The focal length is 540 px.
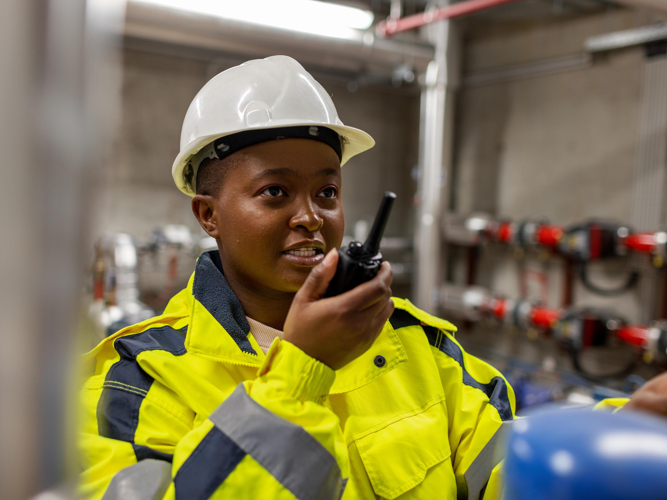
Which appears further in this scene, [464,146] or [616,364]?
[464,146]

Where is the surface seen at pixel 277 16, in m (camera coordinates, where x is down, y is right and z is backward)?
(-1.06, -0.26, -2.46)

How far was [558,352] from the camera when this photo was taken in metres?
3.52

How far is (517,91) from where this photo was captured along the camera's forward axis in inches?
150

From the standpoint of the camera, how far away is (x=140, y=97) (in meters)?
3.28

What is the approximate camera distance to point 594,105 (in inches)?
133

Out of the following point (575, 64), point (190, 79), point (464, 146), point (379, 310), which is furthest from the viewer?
point (464, 146)

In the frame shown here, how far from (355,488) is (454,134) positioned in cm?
365

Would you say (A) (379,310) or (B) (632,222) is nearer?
(A) (379,310)

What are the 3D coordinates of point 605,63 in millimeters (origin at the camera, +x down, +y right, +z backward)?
(-1141, 1663, -3317)

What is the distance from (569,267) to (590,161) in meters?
0.68

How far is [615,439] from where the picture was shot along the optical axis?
271 mm

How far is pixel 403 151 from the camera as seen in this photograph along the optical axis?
143 inches

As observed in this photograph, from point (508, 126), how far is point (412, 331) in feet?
10.7

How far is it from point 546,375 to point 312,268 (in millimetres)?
2572

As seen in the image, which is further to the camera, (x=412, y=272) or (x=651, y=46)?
(x=412, y=272)

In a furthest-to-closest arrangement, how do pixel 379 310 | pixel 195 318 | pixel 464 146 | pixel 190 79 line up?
pixel 464 146 → pixel 190 79 → pixel 195 318 → pixel 379 310

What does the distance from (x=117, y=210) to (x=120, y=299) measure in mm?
1396

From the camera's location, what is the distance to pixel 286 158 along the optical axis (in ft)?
2.76

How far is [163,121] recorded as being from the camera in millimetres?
3370

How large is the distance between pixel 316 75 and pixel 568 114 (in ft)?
9.64

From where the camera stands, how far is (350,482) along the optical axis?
80 centimetres

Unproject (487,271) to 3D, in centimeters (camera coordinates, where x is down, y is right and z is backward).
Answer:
(16, 113, -397)
